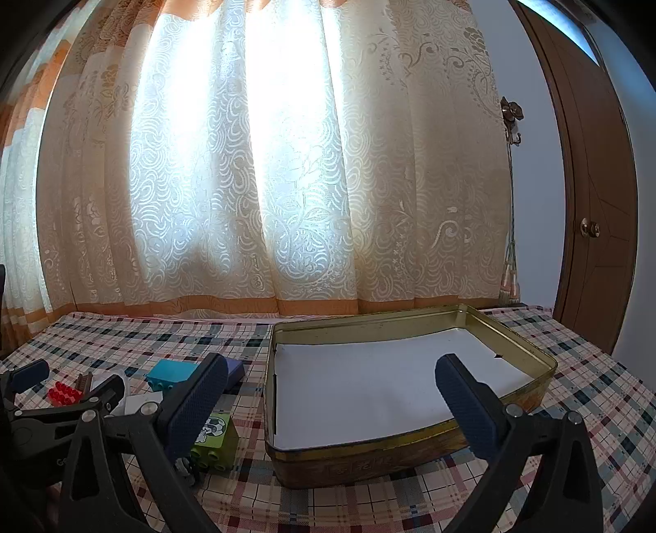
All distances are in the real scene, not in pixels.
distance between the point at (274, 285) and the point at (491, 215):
42.3 centimeters.
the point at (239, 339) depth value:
36.6 centimeters.
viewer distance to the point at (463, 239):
40.6 centimeters.
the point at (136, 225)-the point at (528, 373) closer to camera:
The point at (528, 373).
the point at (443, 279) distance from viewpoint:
43.3 centimeters.
